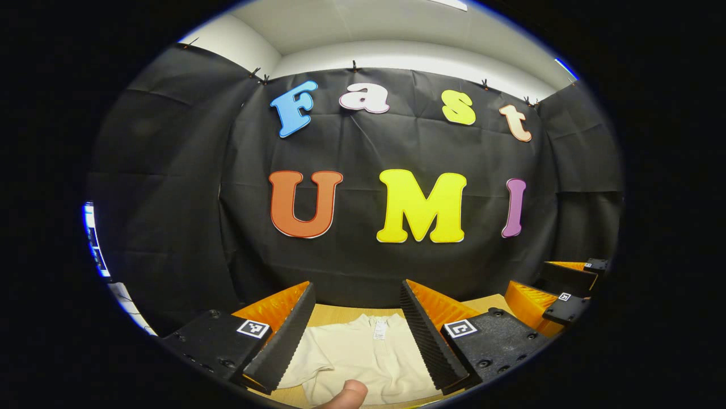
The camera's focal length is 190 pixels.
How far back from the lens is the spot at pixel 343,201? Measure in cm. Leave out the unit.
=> 65.9
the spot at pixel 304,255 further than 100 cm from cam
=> no
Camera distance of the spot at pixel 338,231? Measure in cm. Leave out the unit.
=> 65.8
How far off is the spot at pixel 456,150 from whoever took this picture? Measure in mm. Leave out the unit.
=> 636
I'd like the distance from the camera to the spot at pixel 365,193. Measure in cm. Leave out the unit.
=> 65.3
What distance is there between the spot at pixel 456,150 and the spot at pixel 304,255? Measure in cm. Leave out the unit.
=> 78.0
